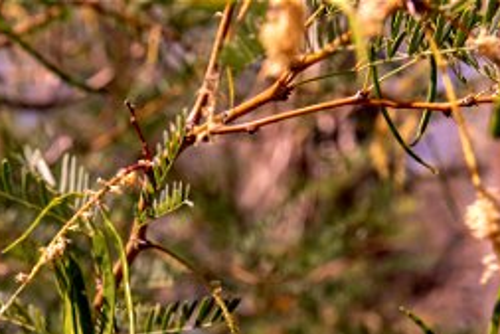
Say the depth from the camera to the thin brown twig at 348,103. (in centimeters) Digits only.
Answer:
72.2
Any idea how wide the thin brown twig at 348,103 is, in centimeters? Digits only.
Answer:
0.3
